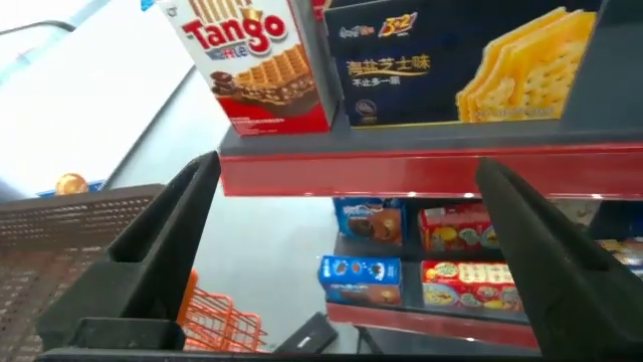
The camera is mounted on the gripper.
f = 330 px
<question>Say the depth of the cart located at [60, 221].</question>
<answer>The depth is 0.442 m.</answer>
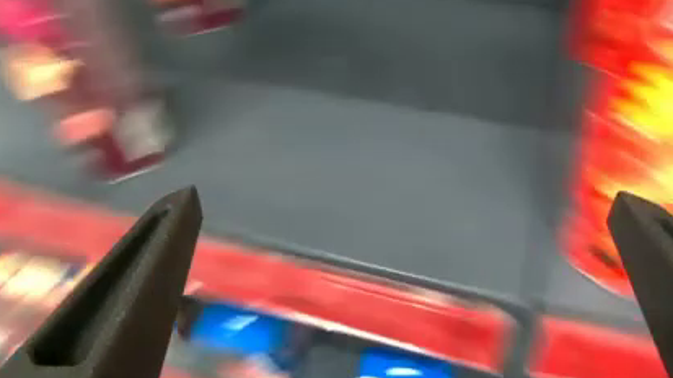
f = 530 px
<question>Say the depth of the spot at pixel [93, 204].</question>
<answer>The depth is 0.380 m.</answer>
